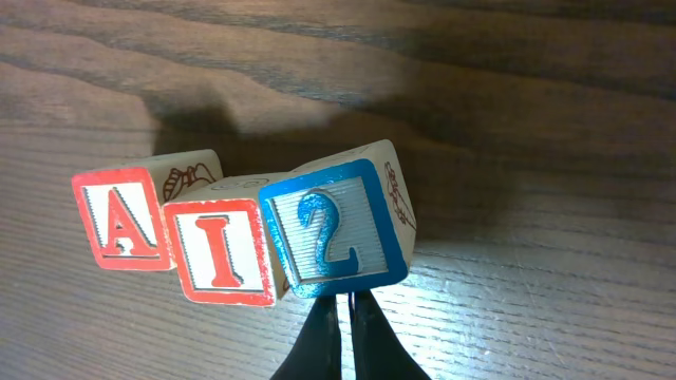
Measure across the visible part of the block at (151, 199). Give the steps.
Physical size: about 3.1 cm
Edge pixels: (142, 160), (168, 270)
Size in the image = sqrt((168 - 142)^2 + (270 - 160)^2) = 113 px
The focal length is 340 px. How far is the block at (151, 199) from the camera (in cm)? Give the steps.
Depth = focal length * physical size / size in the image = 340 * 3.1 / 113 = 9.3 cm
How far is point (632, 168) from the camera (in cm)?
8.4
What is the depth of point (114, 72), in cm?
12.1
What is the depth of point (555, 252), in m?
0.09
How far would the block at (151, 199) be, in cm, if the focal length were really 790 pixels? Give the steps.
Depth = focal length * physical size / size in the image = 790 * 3.1 / 113 = 21.7 cm
